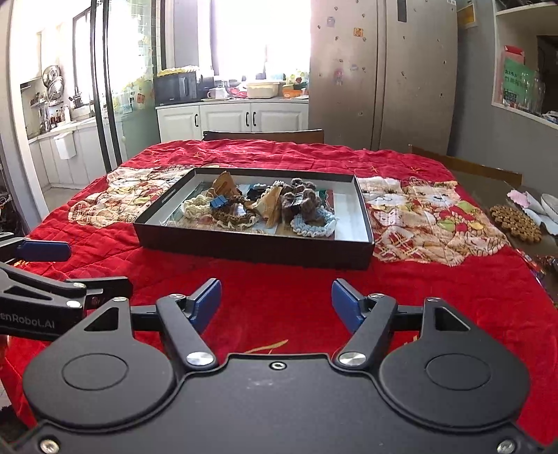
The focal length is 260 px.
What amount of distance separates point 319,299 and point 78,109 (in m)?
3.951

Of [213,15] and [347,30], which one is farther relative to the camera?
[213,15]

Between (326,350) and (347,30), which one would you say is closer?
(326,350)

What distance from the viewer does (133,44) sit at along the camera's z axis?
1683mm

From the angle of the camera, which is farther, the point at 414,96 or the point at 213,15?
the point at 213,15

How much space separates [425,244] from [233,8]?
2631 mm

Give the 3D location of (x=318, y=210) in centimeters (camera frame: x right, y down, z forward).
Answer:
(6.1, -1.4, 38.6)

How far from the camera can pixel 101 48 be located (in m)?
1.289

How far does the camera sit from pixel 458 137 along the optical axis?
129.2cm

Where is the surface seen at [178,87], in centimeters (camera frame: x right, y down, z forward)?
(-85.1, -113.3, 191.0)

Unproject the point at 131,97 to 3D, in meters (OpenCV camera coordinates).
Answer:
(-1.291, -1.081, 1.859)

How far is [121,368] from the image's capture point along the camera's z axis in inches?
1.76

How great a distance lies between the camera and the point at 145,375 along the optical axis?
4.4cm

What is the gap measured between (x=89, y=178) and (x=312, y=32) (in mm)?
2658

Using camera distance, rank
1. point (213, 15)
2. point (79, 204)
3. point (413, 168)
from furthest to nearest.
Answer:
point (213, 15) > point (413, 168) > point (79, 204)

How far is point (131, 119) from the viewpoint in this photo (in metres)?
1.933

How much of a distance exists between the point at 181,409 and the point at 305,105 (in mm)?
1979

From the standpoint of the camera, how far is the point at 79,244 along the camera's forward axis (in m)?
0.353

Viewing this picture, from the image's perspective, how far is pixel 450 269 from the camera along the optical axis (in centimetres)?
29.4

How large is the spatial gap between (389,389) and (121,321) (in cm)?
7.4

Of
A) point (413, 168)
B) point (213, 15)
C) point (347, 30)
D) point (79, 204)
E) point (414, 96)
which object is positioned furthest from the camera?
point (213, 15)

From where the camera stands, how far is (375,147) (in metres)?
1.481

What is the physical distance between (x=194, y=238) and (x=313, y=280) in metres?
0.158
